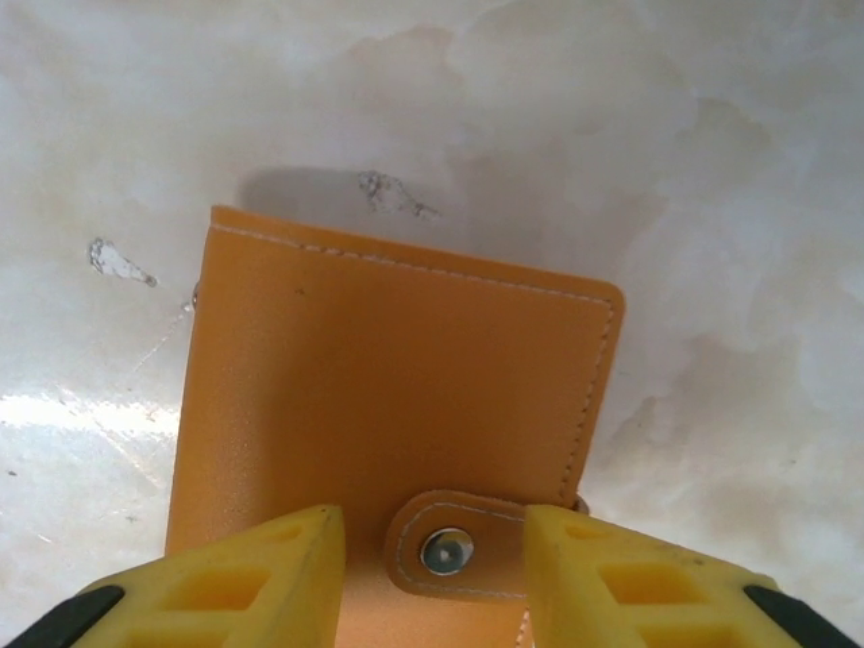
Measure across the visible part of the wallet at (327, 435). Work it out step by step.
Real span ≈ 7.0 cm
Edges: (183, 407), (576, 485)
Span in the image = sqrt((576 - 183)^2 + (485 - 407)^2) = 401 px
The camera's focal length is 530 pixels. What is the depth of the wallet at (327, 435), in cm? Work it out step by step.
Depth = focal length * real span / span in the image = 530 * 7.0 / 401 = 9.3 cm
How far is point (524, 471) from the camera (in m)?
0.096
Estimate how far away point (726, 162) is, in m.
0.109
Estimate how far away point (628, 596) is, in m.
0.072
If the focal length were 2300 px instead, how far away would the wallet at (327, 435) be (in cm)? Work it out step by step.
Depth = focal length * real span / span in the image = 2300 * 7.0 / 401 = 40.1 cm
